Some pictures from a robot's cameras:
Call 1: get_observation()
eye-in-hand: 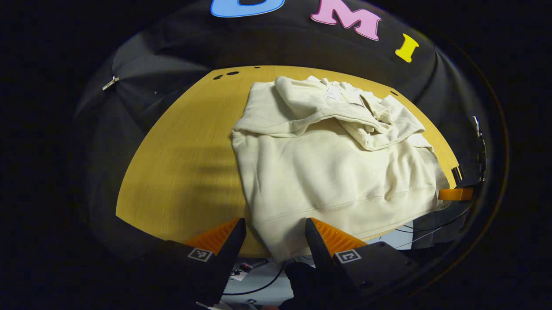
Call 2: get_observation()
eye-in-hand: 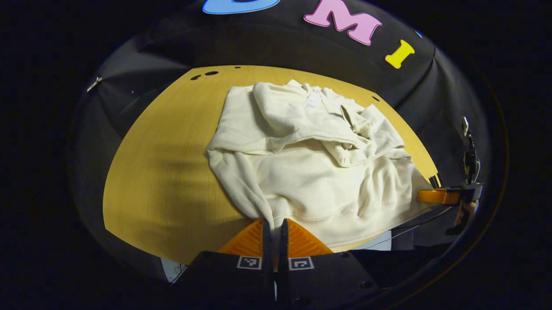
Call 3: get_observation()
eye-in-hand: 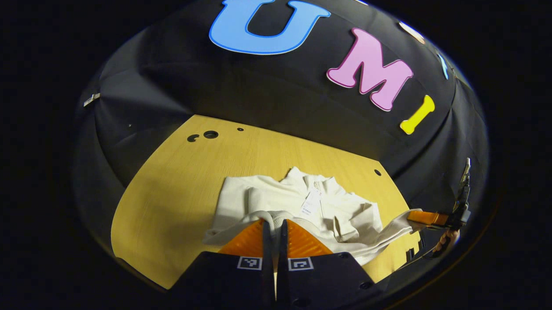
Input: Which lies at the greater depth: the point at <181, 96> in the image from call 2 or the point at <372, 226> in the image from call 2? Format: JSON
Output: {"result": "point at <181, 96> in the image from call 2"}
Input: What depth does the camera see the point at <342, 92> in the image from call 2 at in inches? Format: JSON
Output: {"result_in": 20.6}
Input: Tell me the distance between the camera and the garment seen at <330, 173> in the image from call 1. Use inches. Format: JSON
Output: {"result_in": 6.4}
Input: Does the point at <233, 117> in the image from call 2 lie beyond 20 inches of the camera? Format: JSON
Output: {"result": false}
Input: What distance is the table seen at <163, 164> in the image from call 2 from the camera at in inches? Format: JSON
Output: {"result_in": 7.3}
